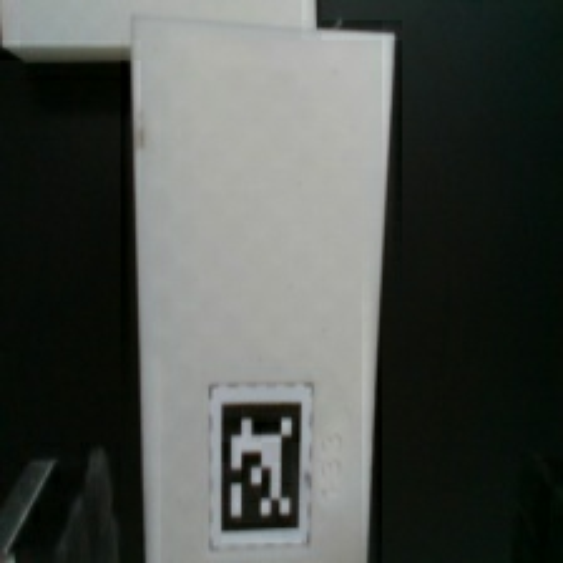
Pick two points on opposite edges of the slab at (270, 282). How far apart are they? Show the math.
Real size ≈ 5.5 cm
Opposite edges: (139, 282), (380, 282)
Size in the image = 380 - 139 = 241 px
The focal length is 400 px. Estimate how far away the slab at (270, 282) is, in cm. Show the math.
Depth = focal length * real size / size in the image = 400 * 5.5 / 241 = 9.1 cm
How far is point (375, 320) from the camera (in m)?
0.095
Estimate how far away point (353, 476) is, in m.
0.100
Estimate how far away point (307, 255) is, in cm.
9.2
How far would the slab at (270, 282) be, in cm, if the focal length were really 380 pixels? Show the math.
Depth = focal length * real size / size in the image = 380 * 5.5 / 241 = 8.7 cm
